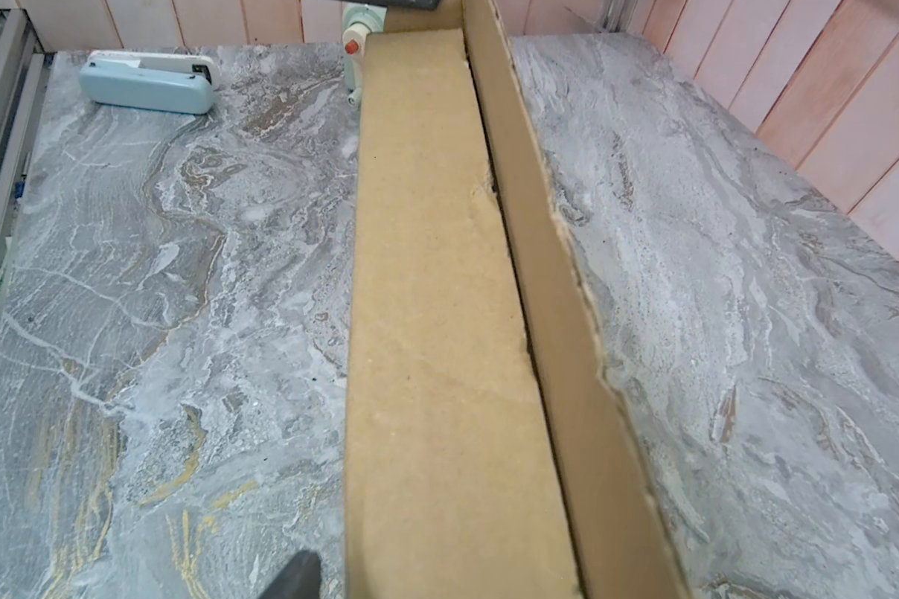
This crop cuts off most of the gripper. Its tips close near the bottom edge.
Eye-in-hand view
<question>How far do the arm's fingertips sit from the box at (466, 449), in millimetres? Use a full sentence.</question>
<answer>The straight-line distance between the gripper tips and the box is 23 mm.</answer>
